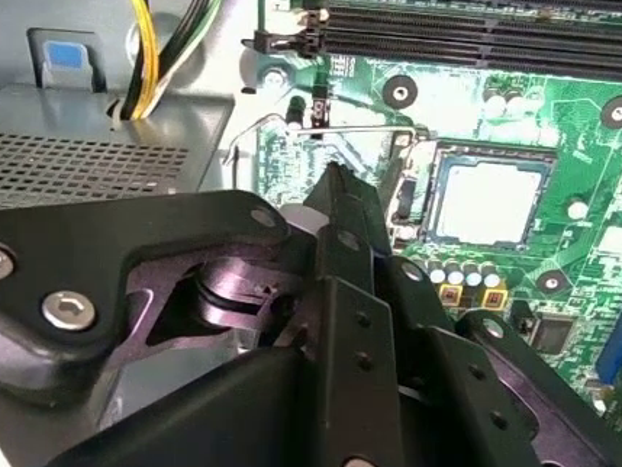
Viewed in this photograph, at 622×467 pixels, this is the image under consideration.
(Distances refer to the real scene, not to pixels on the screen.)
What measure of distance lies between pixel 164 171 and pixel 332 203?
5.4 cm

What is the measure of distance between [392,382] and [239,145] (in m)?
0.153

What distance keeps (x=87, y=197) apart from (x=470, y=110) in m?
0.128

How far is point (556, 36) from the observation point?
18.1 centimetres

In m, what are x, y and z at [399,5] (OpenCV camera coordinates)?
(0.028, -0.071, 0.180)

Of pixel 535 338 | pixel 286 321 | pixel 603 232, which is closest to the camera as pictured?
pixel 286 321

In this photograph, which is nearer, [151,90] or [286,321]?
[286,321]

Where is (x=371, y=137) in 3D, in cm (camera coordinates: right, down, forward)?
(2.2, -3.5, 20.7)

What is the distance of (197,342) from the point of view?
10.8 cm

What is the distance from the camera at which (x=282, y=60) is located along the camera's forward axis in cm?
19.3

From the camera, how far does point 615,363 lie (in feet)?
0.817

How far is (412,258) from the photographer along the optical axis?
0.232 m

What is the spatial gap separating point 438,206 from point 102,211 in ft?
0.488

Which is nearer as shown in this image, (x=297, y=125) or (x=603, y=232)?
(x=297, y=125)

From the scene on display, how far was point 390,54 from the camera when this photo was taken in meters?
0.186

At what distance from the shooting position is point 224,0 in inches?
7.52

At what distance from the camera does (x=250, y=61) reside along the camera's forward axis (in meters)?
0.202

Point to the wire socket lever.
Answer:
(367, 129)
